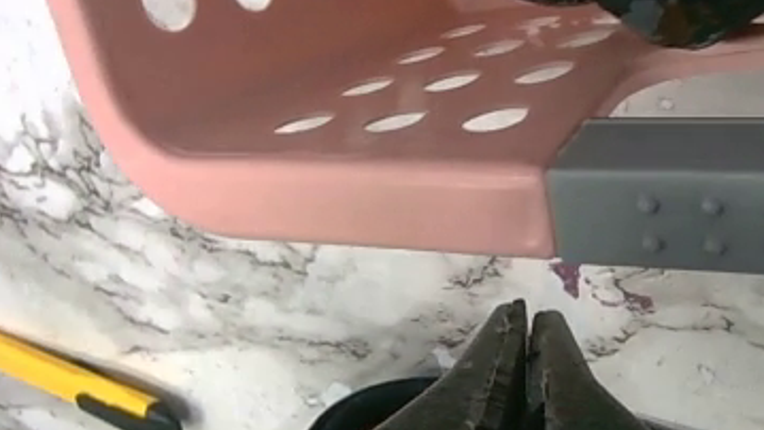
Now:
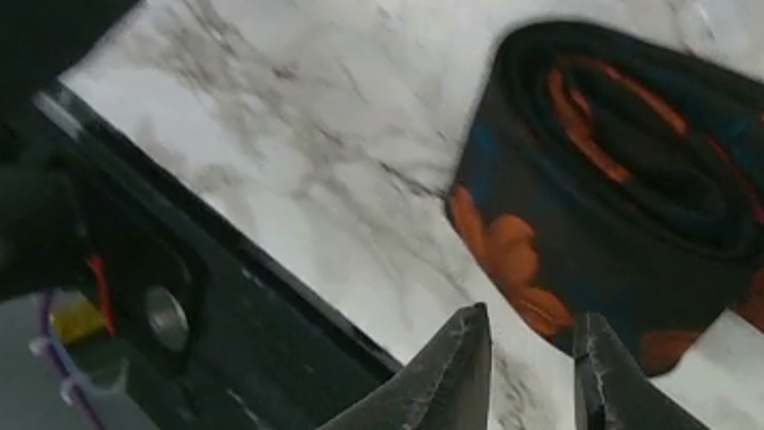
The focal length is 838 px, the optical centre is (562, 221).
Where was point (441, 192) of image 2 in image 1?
out of view
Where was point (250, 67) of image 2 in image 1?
out of view
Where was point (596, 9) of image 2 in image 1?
out of view
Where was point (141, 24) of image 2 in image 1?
out of view
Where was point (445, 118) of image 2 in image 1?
out of view
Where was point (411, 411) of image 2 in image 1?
on the gripper
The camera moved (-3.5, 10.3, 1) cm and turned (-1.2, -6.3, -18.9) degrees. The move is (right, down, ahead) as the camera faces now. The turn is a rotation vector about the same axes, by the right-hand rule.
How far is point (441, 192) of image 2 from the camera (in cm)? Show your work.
Same point in image 1: out of view, so can't triangulate
Depth ≈ 26.9 cm
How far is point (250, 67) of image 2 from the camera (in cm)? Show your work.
Same point in image 1: out of view, so can't triangulate
Depth ≈ 31.1 cm
